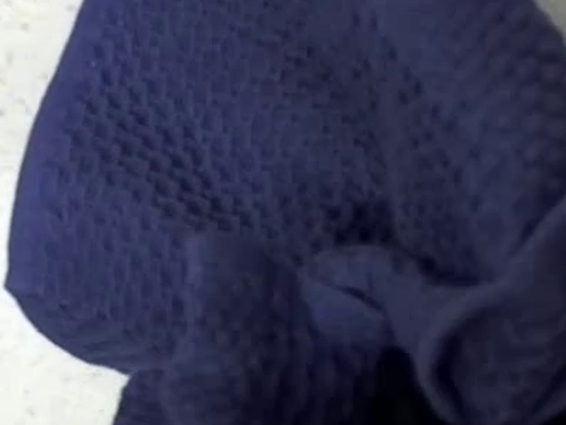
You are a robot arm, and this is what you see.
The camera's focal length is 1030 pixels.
When you look at this photo, can you tell me which of the two, the spot at pixel (x=9, y=309) or the spot at pixel (x=548, y=271), is positioned farther away from the camera that took it?
the spot at pixel (x=9, y=309)
What's the range from the camera to the spot at pixel (x=541, y=81) in mm?
139 millimeters
Please tell me the depth of the spot at pixel (x=14, y=10) as seen from the camera. I need it in mm.
273 millimeters
Which one is more distant from the lens: the spot at pixel (x=467, y=170) or the spot at pixel (x=17, y=119)?
the spot at pixel (x=17, y=119)
Find the distance between the spot at pixel (x=50, y=424) and the camera. I need it in mm.
380 millimeters
Calculate the distance from the spot at pixel (x=17, y=119) to the spot at pixel (x=9, y=309). I need it in mm.
78 millimeters
